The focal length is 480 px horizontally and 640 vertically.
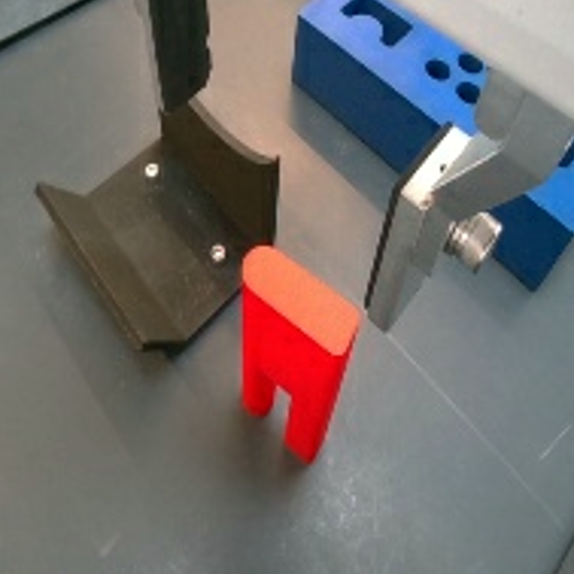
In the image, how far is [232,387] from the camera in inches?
11.36

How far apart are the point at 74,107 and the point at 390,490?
0.32 meters

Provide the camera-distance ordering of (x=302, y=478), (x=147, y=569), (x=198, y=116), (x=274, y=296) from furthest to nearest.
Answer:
(x=198, y=116) → (x=302, y=478) → (x=147, y=569) → (x=274, y=296)

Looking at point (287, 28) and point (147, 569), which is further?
point (287, 28)

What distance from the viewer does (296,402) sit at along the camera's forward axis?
0.23 m

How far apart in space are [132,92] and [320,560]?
0.31 m

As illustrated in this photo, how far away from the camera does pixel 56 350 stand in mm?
288

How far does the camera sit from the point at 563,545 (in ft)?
0.88

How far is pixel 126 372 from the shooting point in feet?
0.94

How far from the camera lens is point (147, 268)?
310 millimetres

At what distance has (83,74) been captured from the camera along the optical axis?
1.298 feet

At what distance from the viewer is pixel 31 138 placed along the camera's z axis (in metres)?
0.36

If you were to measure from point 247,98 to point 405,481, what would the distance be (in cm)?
25.6

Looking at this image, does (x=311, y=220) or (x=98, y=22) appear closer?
(x=311, y=220)

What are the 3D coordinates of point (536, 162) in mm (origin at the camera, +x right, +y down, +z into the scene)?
(45, -17, 89)

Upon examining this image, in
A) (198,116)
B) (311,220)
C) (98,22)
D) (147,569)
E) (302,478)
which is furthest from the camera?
(98,22)

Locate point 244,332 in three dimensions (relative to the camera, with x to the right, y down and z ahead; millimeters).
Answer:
(-20, 16, 226)

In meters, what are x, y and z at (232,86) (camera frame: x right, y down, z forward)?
(-0.047, -0.129, 0.401)

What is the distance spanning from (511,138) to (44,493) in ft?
0.86

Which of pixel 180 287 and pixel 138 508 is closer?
pixel 138 508

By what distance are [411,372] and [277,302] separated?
0.14 meters

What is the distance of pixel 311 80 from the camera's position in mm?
393

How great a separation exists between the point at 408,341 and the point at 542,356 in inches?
3.36
